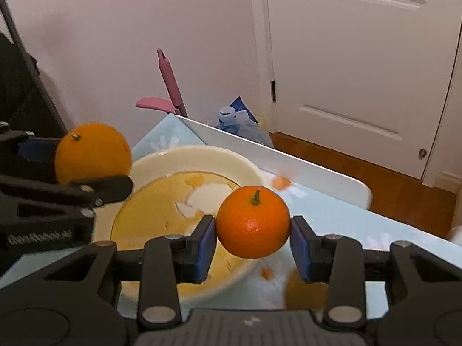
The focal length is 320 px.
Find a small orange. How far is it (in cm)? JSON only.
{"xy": [252, 219], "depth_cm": 13.3}
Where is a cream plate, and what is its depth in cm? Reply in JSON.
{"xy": [181, 184], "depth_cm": 37.3}
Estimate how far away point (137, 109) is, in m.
0.939
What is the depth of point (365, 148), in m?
1.372
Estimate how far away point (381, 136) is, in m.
1.277
